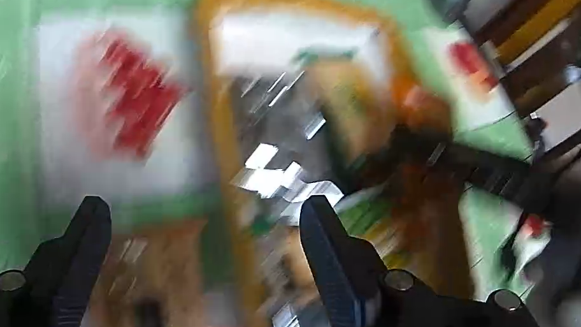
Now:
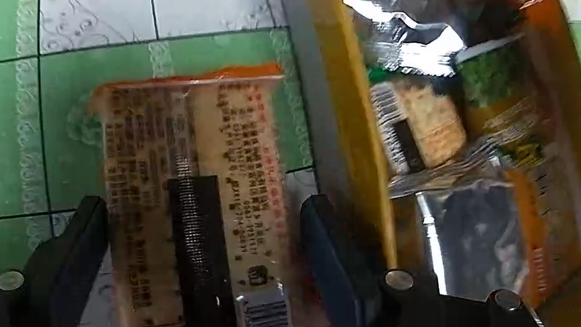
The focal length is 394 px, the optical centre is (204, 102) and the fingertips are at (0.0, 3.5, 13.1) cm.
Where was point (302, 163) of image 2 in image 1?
[218, 281]
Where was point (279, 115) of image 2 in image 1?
[204, 250]
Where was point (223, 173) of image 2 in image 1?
[166, 297]
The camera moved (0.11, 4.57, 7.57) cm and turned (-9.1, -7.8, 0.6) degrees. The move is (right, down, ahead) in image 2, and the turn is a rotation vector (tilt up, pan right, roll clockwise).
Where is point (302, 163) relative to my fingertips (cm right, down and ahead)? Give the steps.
In image 1: (218, 281)
Lens distortion: too large to triangulate
Depth ≈ 13.9 cm
Right of the camera ≈ 3.6 cm
Down from the camera ≈ 2.2 cm
Offset = (right, down, depth) − fingertips = (3.6, 2.2, 13.9) − (0.0, 3.5, 13.1) = (3.6, -1.3, 0.8) cm
Would closing now pinch that exact spot? maybe
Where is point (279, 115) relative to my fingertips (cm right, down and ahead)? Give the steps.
In image 1: (204, 250)
Lens distortion: too large to triangulate
Depth ≈ 14.4 cm
Right of the camera = (x − centre x) × depth ÷ focal length = (279 − 204) × 14.4 ÷ 394 = 2.7 cm
Down from the camera = (y − centre y) × depth ÷ focal length = (115 − 102) × 14.4 ÷ 394 = 0.5 cm
Offset = (right, down, depth) − fingertips = (2.7, 0.5, 14.4) − (0.0, 3.5, 13.1) = (2.7, -3.0, 1.3) cm
Would closing now pinch that exact spot? no
